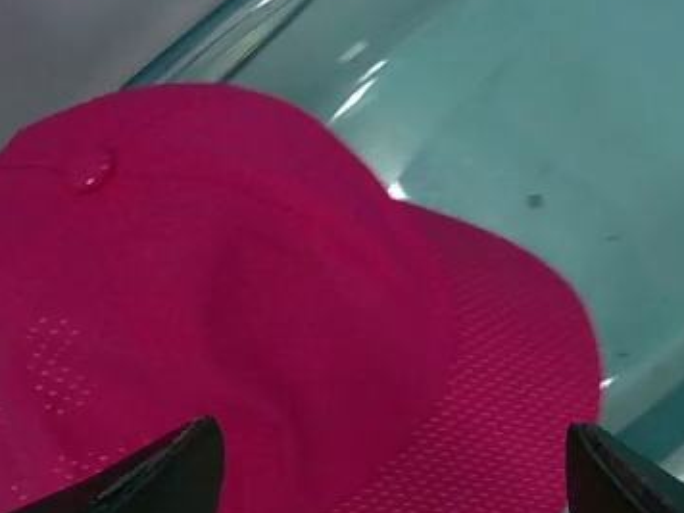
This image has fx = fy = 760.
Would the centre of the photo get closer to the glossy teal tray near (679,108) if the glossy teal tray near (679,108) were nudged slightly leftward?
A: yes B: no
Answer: A: yes
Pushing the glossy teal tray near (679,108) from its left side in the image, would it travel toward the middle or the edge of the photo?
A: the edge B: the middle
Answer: A: the edge
